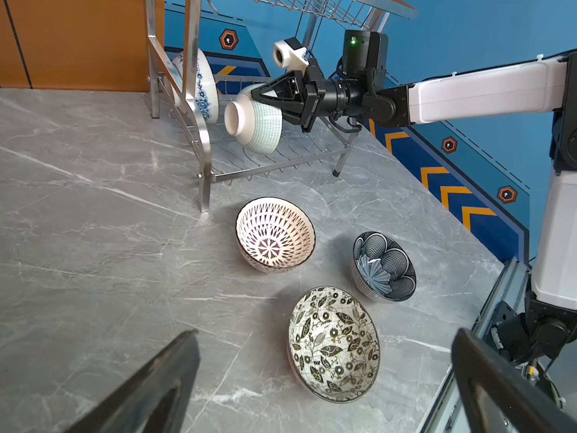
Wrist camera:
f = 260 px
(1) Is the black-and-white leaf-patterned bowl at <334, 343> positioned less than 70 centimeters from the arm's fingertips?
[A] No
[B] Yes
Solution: B
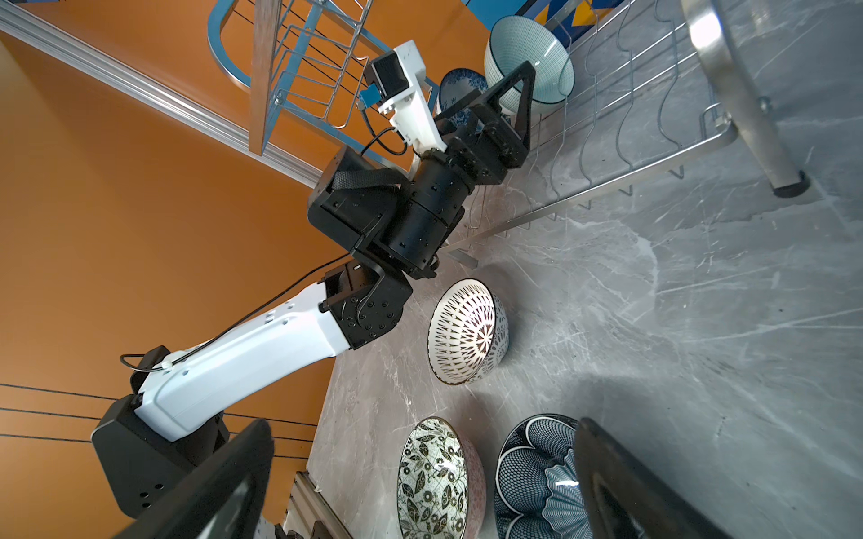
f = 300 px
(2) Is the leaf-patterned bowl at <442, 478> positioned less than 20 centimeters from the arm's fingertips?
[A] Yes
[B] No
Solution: B
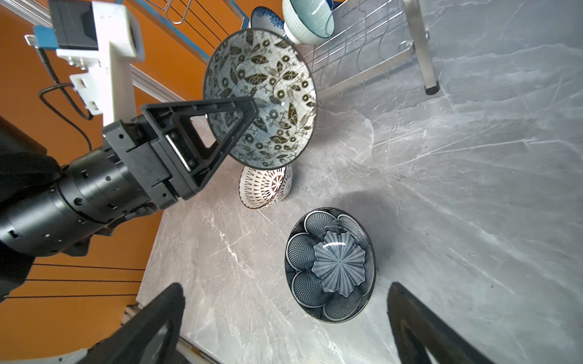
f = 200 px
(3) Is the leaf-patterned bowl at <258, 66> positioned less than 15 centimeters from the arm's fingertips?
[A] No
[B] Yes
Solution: A
